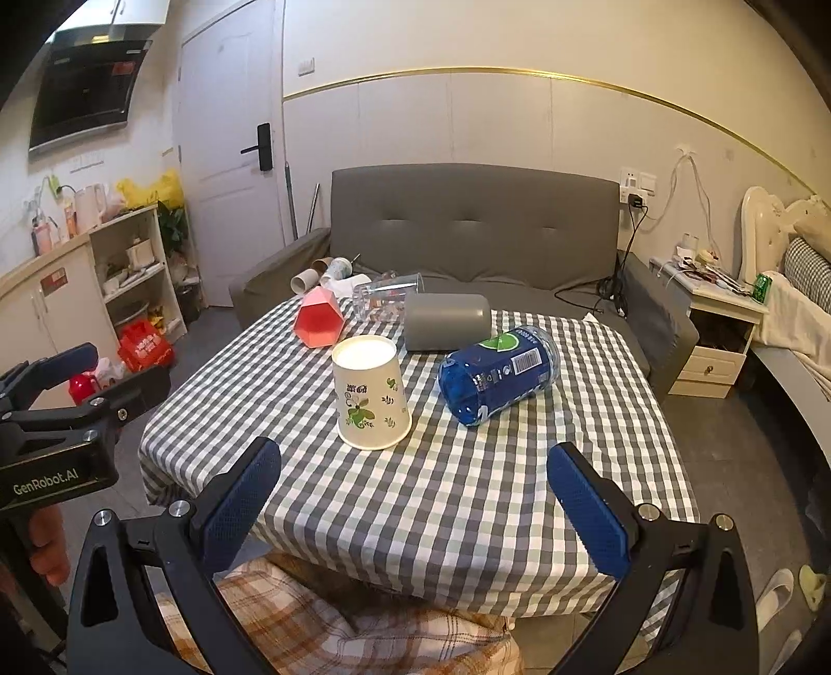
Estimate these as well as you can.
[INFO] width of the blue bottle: 6.3 cm
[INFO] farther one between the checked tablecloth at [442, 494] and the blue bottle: The blue bottle
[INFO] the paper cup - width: 5.5 cm
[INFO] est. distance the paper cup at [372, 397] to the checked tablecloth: 9.3 cm
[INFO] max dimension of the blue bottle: 12.1 cm
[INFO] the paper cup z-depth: 24.6 cm
